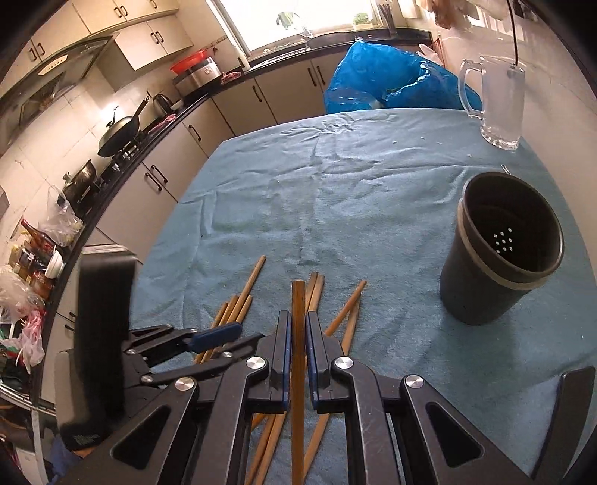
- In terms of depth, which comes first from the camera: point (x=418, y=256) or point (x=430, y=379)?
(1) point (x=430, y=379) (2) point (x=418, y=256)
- 1
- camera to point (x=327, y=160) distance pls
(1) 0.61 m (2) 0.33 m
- 2
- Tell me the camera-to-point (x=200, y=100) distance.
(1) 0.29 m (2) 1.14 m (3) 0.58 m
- 2
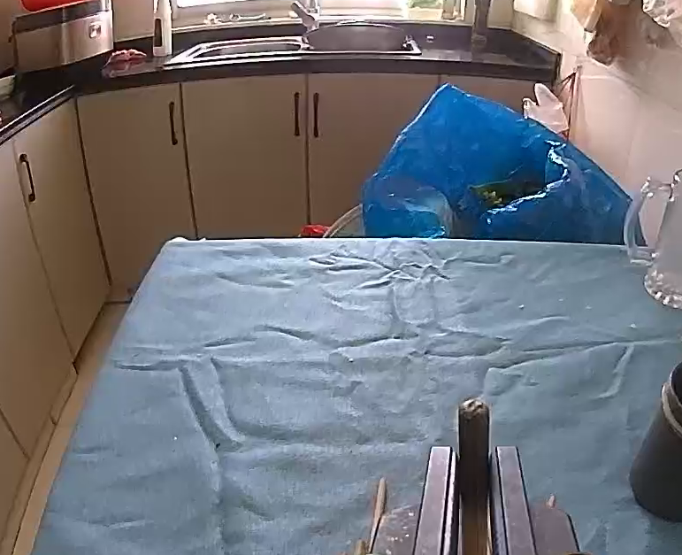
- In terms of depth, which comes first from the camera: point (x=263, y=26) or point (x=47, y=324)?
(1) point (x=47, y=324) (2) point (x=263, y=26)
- 1
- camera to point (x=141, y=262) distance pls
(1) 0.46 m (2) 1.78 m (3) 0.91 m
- 2
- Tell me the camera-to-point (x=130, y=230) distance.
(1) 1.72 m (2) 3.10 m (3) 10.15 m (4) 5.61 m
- 1
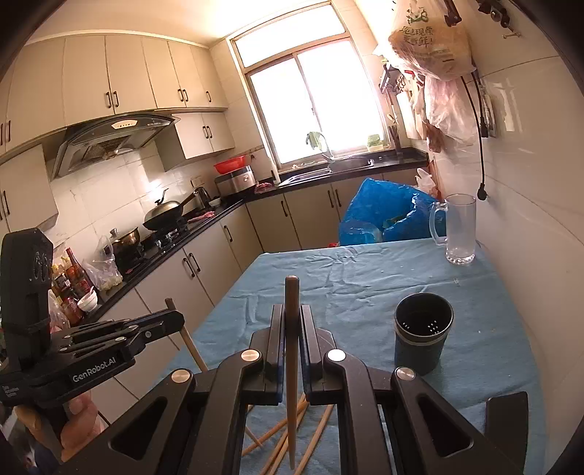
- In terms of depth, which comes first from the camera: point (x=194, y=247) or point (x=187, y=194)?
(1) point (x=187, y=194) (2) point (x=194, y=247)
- 2
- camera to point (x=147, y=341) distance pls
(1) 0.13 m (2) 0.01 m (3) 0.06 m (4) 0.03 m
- 1
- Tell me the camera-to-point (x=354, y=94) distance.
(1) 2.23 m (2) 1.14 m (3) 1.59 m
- 3
